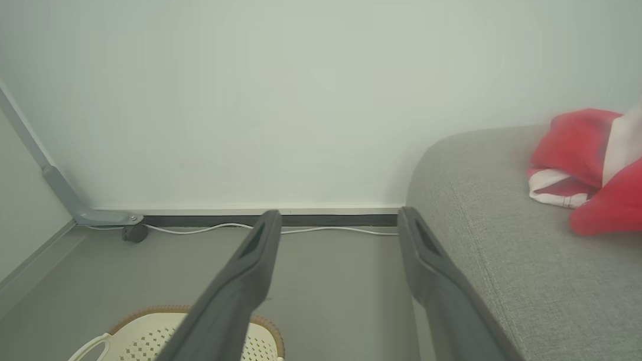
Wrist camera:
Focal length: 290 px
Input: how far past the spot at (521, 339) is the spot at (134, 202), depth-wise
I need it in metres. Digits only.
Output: 0.691
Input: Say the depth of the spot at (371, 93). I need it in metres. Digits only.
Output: 0.619
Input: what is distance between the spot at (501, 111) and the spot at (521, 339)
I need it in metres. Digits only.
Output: 0.534
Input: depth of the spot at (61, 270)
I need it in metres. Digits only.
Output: 0.808
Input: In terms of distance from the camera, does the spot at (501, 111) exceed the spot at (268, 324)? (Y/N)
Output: Y
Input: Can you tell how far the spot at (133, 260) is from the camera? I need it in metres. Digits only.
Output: 0.810
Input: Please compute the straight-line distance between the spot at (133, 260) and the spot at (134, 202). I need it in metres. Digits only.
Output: 0.180
